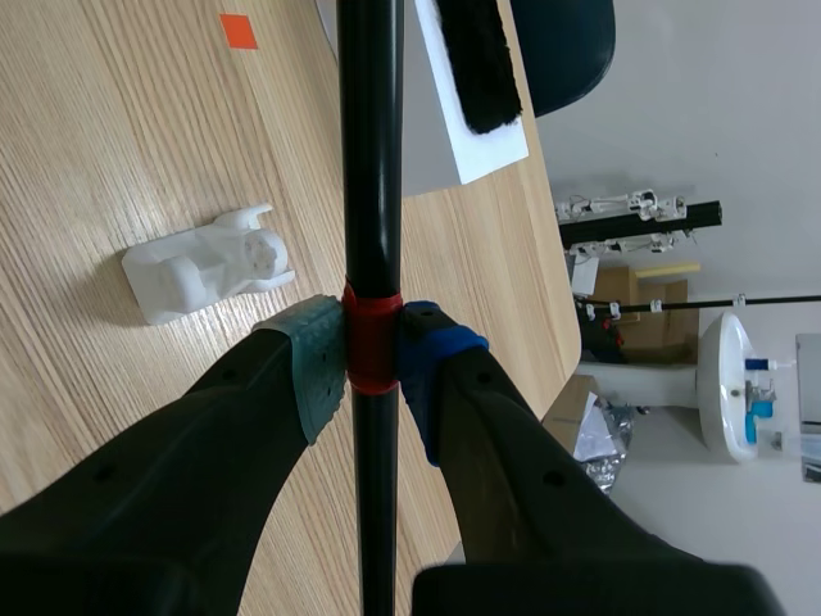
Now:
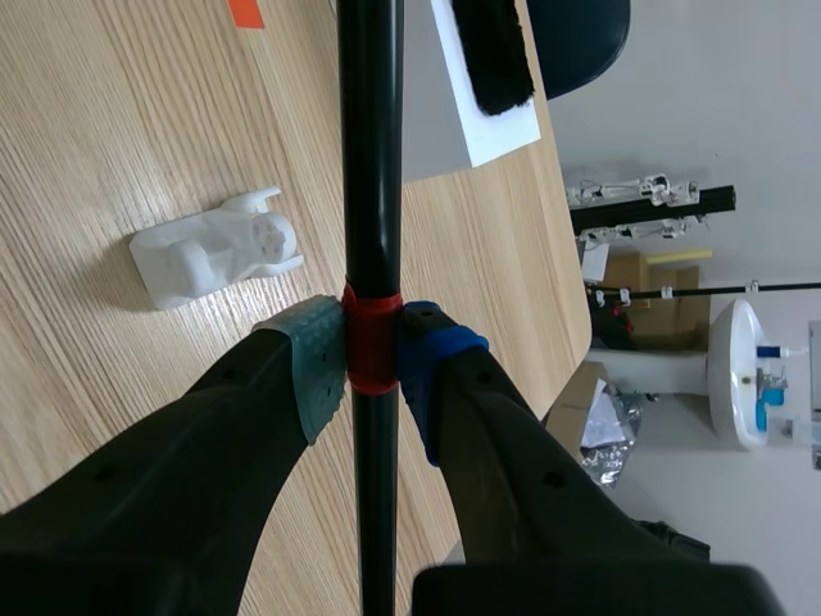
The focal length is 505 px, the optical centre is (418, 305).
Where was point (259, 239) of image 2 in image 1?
[251, 255]
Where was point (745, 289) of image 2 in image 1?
[733, 302]
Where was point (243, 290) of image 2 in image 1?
[234, 305]
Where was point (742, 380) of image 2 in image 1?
[731, 393]
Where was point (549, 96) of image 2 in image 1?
[537, 114]
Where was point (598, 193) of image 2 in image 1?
[587, 207]
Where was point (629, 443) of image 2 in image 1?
[620, 456]
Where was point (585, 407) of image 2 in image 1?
[576, 420]
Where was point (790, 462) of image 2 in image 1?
[780, 474]
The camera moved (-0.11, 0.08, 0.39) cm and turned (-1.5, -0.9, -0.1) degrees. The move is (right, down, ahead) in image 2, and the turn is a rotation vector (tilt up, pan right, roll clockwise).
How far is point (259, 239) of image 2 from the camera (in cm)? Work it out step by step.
In image 1: (251, 255)
Lens distortion: small
Without the rotation = (251, 255) rotated by (1.5, 0.9, 0.1) degrees = (259, 242)
Disparity in y = 242 − 239 = 3 px, too small to triangulate
Estimated depth ≈ 24.4 cm
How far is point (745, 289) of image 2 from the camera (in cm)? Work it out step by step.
In image 1: (733, 302)
Lens distortion: small
Without the rotation = (733, 302) rotated by (1.5, 0.9, 0.1) degrees = (744, 289)
Disparity in x = 744 − 745 = -1 px, too small to triangulate
Estimated depth ≈ 165.5 cm
